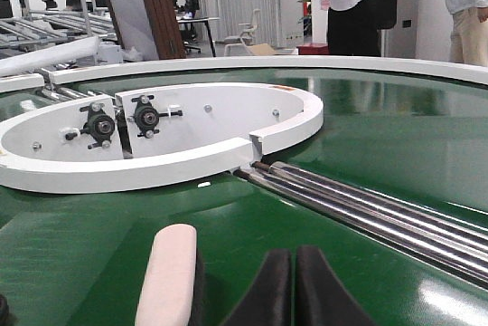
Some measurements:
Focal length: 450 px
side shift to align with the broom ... left 8.3 cm
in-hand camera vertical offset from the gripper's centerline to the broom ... down 12.3 cm
